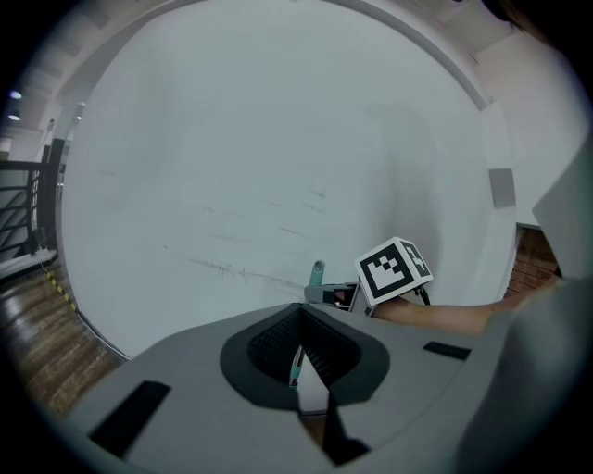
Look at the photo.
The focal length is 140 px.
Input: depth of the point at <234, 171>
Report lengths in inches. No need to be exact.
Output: 10 inches
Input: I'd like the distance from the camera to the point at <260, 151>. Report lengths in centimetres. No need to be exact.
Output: 25 centimetres
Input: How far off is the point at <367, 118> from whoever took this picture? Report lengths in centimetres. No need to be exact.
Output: 25 centimetres
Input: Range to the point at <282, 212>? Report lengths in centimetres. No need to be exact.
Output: 28 centimetres
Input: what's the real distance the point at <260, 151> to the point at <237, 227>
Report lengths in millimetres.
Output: 162 millimetres
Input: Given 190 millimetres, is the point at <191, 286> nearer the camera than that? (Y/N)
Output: N
